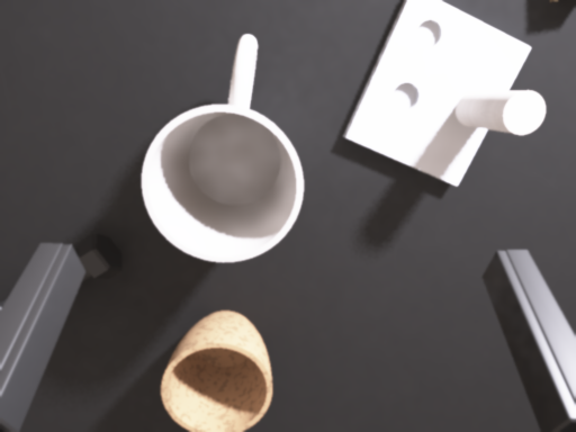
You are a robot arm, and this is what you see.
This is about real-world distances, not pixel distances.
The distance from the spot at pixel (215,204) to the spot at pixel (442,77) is 19.0 centimeters.
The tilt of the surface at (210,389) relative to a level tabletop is 78 degrees.
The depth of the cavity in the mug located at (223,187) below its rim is 9.5 centimeters.
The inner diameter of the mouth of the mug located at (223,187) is 8.0 centimeters.
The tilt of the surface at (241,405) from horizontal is 85 degrees.
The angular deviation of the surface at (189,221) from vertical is 3 degrees.
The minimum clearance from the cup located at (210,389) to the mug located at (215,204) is 7.2 centimeters.
